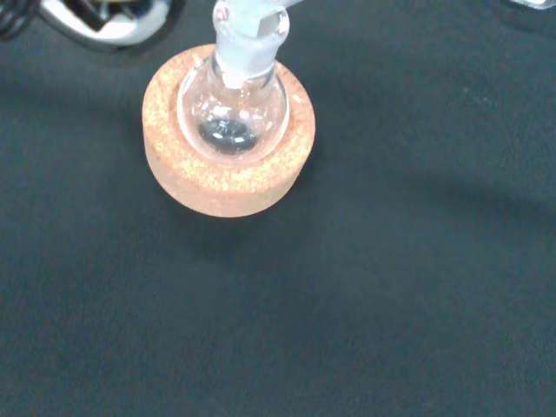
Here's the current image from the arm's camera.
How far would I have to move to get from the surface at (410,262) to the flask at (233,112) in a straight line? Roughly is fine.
116 millimetres.
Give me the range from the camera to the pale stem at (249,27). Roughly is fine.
187 millimetres.
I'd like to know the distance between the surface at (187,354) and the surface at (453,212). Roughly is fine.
154 millimetres.
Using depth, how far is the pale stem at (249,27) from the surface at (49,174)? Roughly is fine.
120 millimetres.
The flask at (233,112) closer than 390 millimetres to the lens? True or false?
True.
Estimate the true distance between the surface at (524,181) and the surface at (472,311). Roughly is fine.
86 millimetres.
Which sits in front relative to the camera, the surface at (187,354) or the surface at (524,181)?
The surface at (187,354).
